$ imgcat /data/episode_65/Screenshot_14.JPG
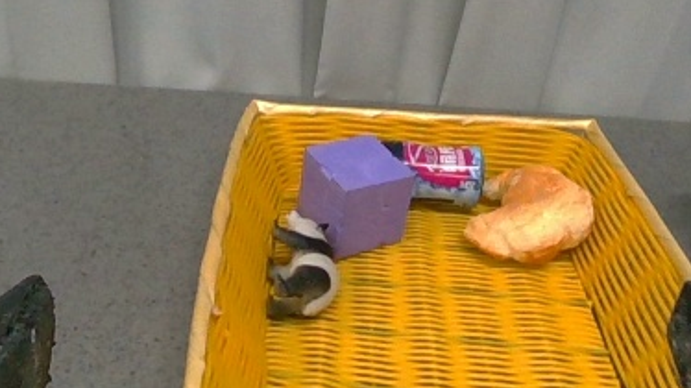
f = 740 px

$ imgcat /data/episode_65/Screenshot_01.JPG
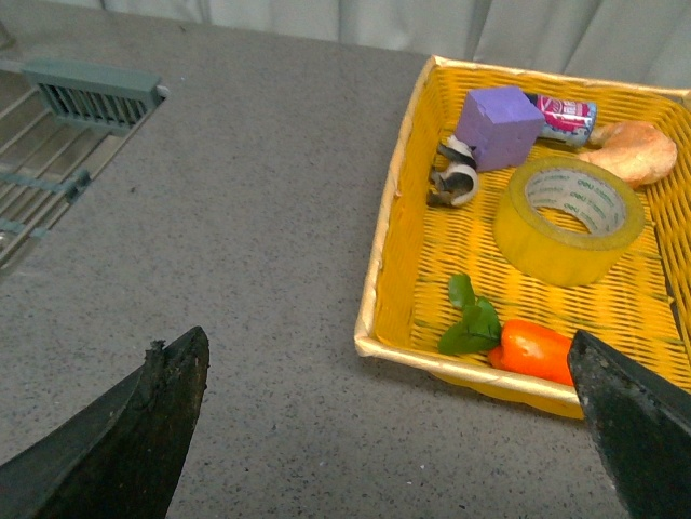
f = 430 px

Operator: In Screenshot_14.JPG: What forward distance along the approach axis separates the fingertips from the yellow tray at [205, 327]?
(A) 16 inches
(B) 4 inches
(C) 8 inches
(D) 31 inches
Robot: C
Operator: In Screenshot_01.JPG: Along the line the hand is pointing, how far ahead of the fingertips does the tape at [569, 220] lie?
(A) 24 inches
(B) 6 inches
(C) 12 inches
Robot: C
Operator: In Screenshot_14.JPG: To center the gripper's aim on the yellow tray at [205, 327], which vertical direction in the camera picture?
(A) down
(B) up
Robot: A
